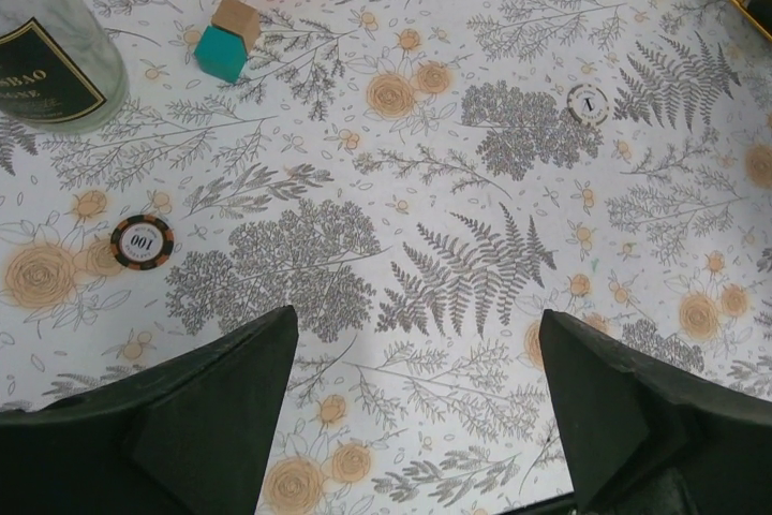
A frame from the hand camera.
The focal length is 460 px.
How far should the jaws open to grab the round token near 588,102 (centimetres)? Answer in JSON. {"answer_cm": 4}
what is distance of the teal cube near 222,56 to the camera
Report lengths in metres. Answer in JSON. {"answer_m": 0.33}
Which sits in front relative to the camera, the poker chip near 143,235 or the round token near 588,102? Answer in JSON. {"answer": "poker chip"}
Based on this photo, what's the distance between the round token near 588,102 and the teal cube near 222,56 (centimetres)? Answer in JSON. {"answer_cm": 30}
